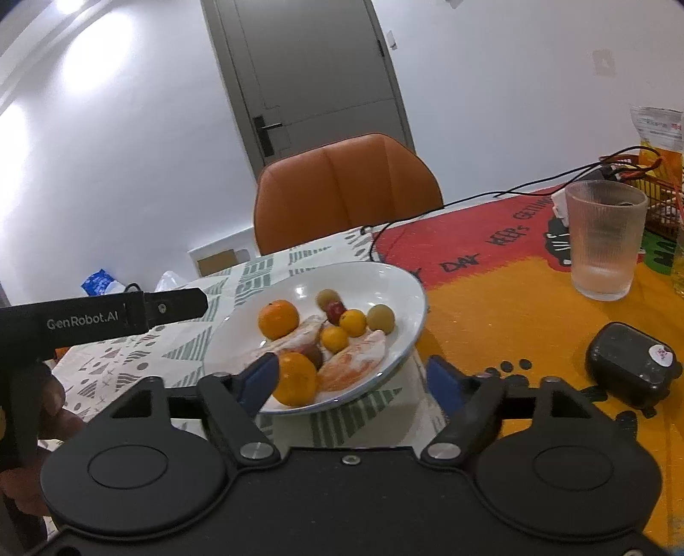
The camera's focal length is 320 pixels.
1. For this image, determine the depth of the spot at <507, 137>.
Around 81 centimeters.
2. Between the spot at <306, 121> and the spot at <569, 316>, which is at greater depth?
The spot at <306, 121>.
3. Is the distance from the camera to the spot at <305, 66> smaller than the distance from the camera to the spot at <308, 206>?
No.
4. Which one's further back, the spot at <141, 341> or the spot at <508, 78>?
The spot at <508, 78>.
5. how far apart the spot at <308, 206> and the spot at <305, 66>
Around 116 centimeters.
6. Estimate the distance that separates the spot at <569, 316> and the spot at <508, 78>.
Around 77 centimeters.
